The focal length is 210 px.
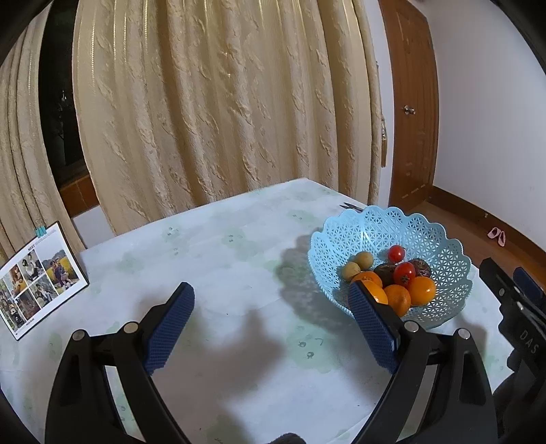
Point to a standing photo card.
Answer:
[37,279]

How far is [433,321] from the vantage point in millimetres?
142

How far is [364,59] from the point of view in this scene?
0.64 meters

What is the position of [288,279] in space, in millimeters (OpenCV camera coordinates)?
(23, 72, 277)

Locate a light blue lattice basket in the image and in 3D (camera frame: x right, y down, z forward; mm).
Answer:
(375, 232), at (162, 10, 298)

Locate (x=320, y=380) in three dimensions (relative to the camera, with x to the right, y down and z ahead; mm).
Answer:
(46, 145, 154)

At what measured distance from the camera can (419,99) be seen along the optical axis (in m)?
1.16

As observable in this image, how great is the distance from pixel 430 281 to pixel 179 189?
28.58 inches

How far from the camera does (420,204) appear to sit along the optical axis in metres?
1.81

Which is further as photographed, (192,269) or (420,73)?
(420,73)

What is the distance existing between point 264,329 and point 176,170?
2.005 feet

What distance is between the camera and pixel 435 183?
1768mm

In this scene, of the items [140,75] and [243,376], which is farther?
[140,75]

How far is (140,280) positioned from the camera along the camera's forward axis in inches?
11.64

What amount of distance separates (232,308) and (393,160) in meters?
1.46

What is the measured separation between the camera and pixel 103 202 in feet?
1.56

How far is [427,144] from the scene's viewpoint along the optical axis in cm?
144.3

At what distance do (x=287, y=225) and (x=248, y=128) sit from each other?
370 millimetres
